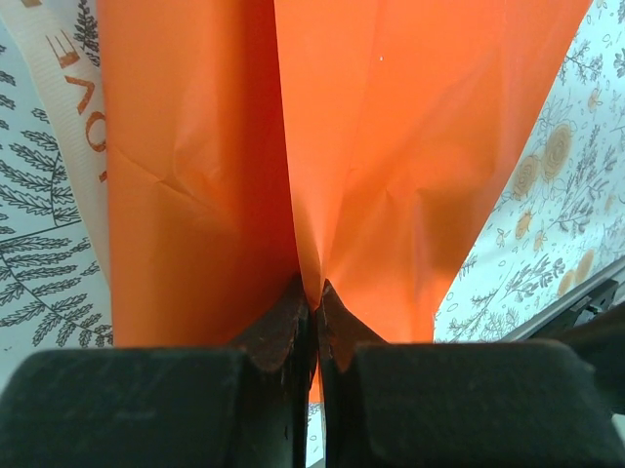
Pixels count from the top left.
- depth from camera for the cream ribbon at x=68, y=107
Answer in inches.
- The cream ribbon at x=68, y=107 sits about 3.7 inches away.
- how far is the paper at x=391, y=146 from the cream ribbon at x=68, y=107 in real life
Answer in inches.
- It comes to 4.5 inches.
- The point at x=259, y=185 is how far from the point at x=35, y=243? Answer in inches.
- Roughly 2.5 inches in a straight line.
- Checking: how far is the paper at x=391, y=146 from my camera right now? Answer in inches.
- It's about 6.2 inches away.
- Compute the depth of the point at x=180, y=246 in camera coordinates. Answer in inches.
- Looks like 4.3 inches.
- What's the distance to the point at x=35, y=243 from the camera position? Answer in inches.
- I'd estimate 3.9 inches.
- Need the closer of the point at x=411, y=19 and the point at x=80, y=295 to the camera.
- The point at x=80, y=295 is nearer the lens.
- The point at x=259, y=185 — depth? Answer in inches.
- It's 4.7 inches away.
